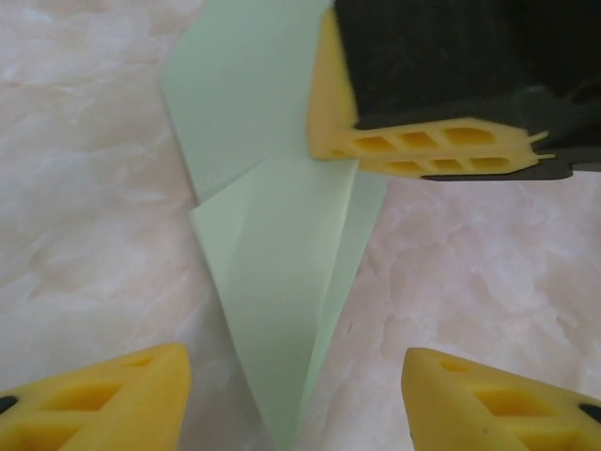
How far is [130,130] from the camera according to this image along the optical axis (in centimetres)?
17.8

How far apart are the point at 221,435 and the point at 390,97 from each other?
12.2 centimetres

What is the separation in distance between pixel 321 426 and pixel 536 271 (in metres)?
0.137

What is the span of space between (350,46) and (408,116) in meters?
0.021

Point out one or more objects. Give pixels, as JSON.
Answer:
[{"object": "paper plane", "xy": [282, 310]}]

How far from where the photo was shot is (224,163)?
167 mm

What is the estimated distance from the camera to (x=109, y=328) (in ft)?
0.449

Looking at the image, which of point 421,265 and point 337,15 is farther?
point 421,265

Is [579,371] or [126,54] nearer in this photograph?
[579,371]

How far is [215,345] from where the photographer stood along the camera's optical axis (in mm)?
142

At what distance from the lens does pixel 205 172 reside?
170mm

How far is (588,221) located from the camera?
0.700 feet

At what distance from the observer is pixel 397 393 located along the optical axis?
5.81 inches

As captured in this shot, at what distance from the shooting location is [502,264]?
0.187 m

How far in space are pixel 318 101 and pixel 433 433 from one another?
0.082m

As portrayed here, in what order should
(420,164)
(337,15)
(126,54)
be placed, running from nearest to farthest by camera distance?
(337,15) → (420,164) → (126,54)

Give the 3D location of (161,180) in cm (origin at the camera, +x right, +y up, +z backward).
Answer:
(-6.1, 2.2, -16.9)

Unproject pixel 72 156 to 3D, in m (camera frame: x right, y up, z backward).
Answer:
(-0.100, 0.032, -0.165)
